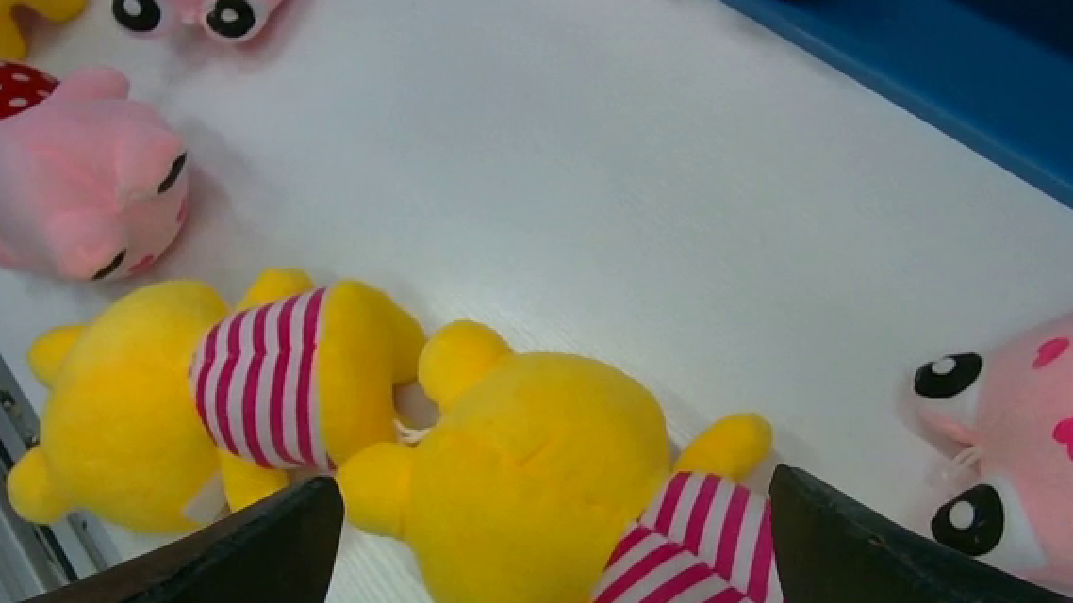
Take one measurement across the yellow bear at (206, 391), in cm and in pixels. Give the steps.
Actual span ≈ 19.4 cm
Opposite edges: (9, 477), (398, 308)
Span in pixels = sqrt((398 - 9)^2 + (477 - 308)^2) = 424 px
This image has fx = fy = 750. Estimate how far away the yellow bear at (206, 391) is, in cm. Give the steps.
Depth = focal length * actual span / span in pixels = 750 * 19.4 / 424 = 34.3 cm
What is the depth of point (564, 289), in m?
0.383
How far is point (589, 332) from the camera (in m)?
0.372
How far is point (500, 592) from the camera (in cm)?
27.0
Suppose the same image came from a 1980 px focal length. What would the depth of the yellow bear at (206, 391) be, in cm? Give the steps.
Depth = focal length * actual span / span in pixels = 1980 * 19.4 / 424 = 90.6 cm
